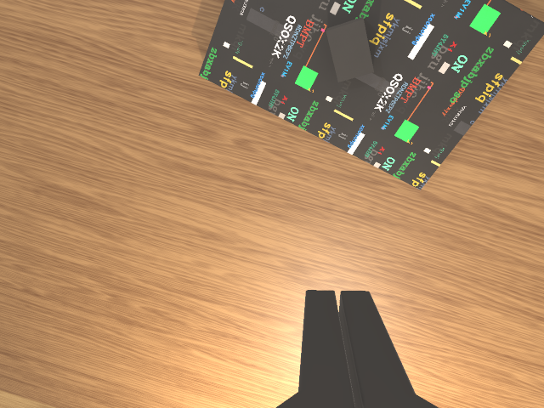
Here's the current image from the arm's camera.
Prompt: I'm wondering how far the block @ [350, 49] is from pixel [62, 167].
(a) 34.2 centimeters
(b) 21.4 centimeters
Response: a

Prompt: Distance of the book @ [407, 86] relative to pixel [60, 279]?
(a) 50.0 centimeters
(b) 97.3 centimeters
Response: a

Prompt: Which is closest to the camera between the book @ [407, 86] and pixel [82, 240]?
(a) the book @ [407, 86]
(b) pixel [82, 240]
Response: a

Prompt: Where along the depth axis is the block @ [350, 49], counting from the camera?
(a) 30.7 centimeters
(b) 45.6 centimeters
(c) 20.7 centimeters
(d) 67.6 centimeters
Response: a

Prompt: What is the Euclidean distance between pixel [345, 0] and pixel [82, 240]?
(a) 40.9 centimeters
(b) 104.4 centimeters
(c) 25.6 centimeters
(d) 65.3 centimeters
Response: a

